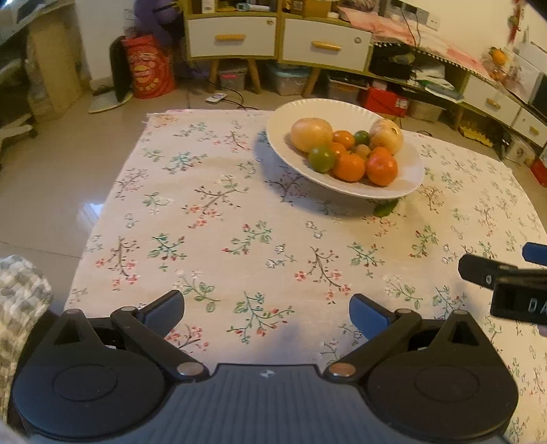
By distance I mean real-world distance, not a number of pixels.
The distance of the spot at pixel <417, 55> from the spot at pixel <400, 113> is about 32.4 cm.
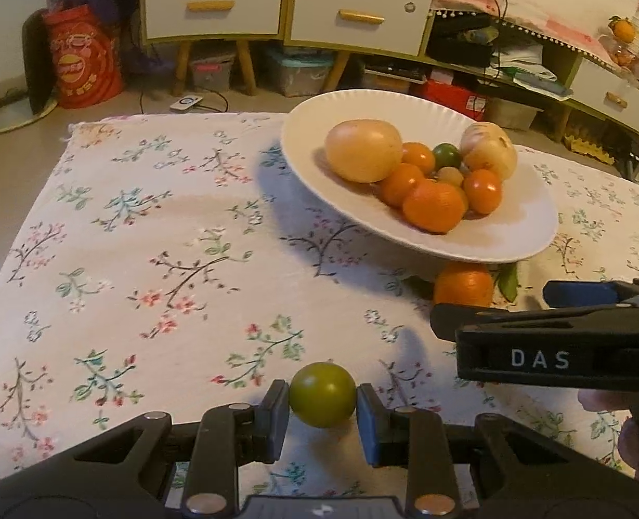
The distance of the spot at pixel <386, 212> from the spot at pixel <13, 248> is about 25.9 cm.
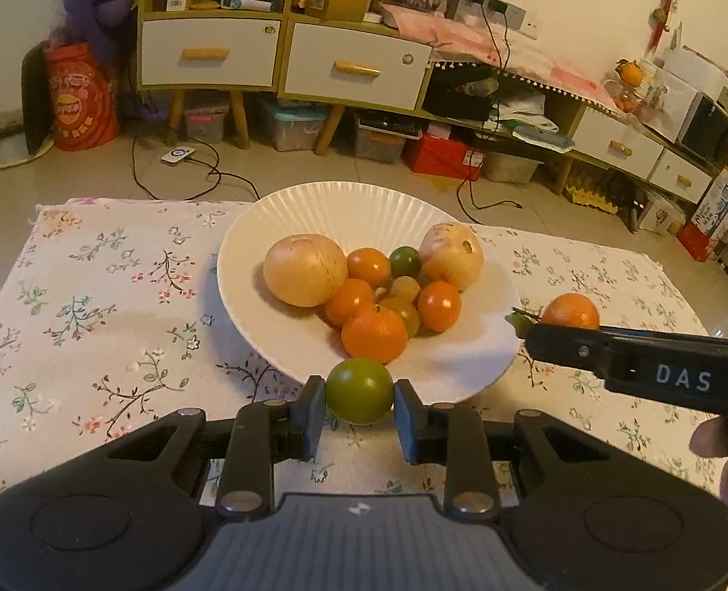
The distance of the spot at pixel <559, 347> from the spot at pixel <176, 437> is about 13.3 cm.
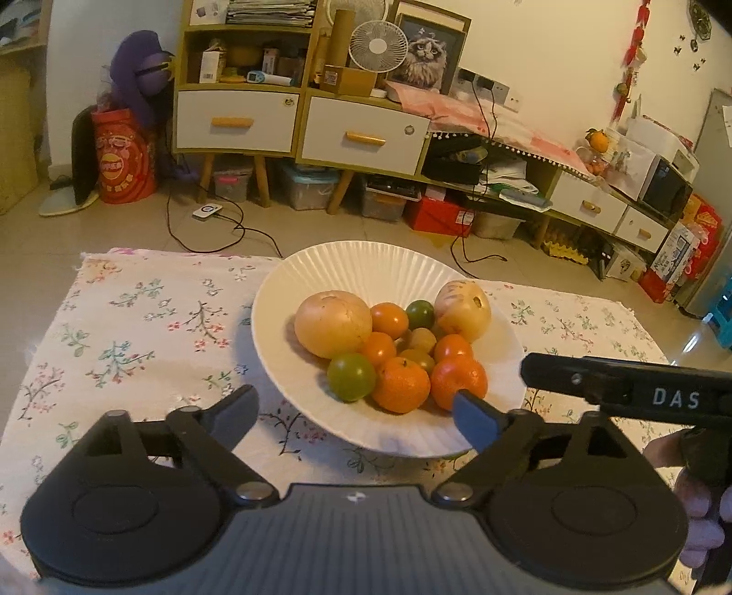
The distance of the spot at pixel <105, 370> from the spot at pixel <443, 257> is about 99.5 cm.
